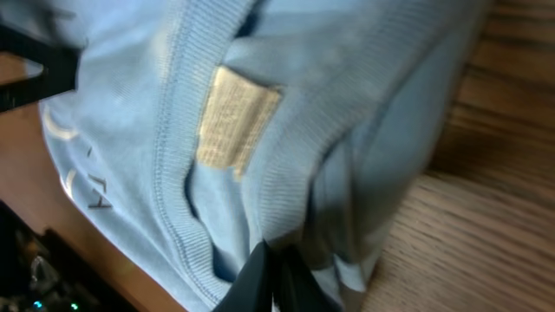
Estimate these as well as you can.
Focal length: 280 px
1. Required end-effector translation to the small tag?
Roughly 0.012 m left, 0.046 m up and 0.030 m forward.
